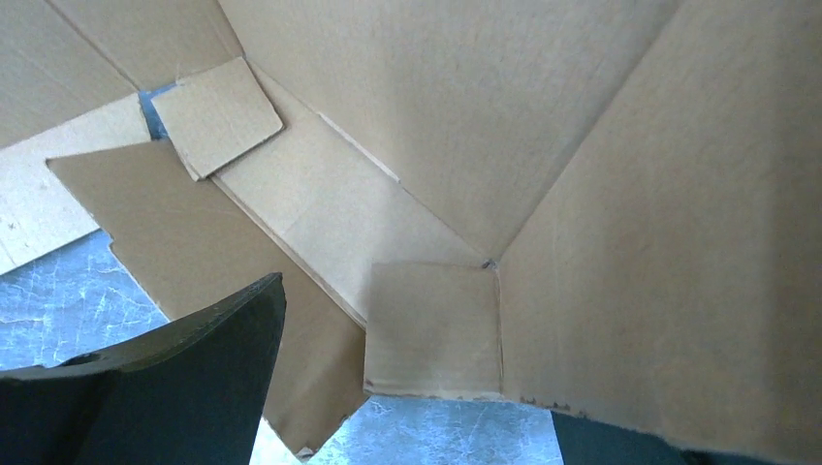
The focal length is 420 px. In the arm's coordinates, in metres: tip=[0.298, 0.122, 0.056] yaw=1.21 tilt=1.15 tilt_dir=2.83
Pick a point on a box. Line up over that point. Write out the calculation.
Box: pixel (375, 189)
Where the gripper would land: (412, 289)
Offset right in the picture ≈ -0.021 m
Offset up in the picture ≈ 0.053 m
Picture right, in the arm's axes = (cos(yaw), sin(yaw)) = (cos(1.21), sin(1.21)) = (0.353, 0.936)
Picture up, in the arm's axes = (-sin(yaw), cos(yaw)) = (-0.936, 0.353)
Move = offset right · picture right + offset up · picture up = -0.021 · (0.353, 0.936) + 0.053 · (-0.936, 0.353) = (-0.057, -0.001) m
Target = tip + move = (0.298, 0.122) + (-0.057, -0.001) = (0.241, 0.121) m
Distance to move = √((-0.057)² + (-0.001)²) = 0.057 m
Already lined up (within 0.02 m)? 0.057 ≥ 0.02, so no
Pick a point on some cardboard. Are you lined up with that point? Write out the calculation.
Cardboard: pixel (215, 110)
Where the gripper would land: (412, 289)
Offset right in the picture ≈ -0.109 m
Offset up in the picture ≈ 0.101 m
Picture right, in the arm's axes = (cos(yaw), sin(yaw)) = (cos(1.21), sin(1.21)) = (0.353, 0.936)
Picture up, in the arm's axes = (-sin(yaw), cos(yaw)) = (-0.936, 0.353)
Move = offset right · picture right + offset up · picture up = -0.109 · (0.353, 0.936) + 0.101 · (-0.936, 0.353) = (-0.133, -0.066) m
Target = tip + move = (0.298, 0.122) + (-0.133, -0.066) = (0.165, 0.056) m
Distance to move = √((-0.133)² + (-0.066)²) = 0.148 m
Lined up (within 0.02 m)? 0.148 ≥ 0.02, so no
